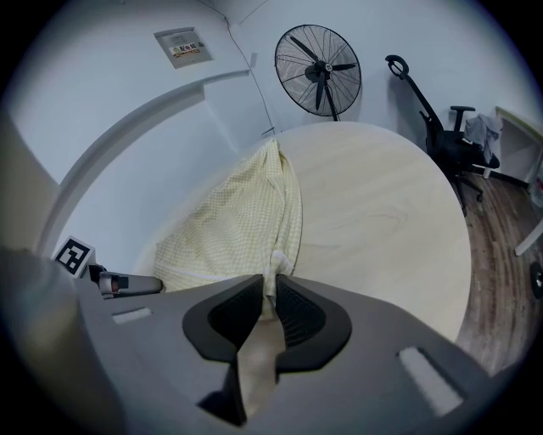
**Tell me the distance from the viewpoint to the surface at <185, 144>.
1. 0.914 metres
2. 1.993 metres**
1

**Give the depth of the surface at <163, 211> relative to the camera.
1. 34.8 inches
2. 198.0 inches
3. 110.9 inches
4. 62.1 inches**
1

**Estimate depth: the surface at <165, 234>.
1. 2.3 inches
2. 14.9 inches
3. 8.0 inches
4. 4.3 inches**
2

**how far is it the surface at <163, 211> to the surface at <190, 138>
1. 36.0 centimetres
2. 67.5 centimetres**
2

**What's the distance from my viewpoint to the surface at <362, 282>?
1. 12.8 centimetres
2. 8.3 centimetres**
2

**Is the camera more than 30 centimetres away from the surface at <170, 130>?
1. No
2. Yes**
2

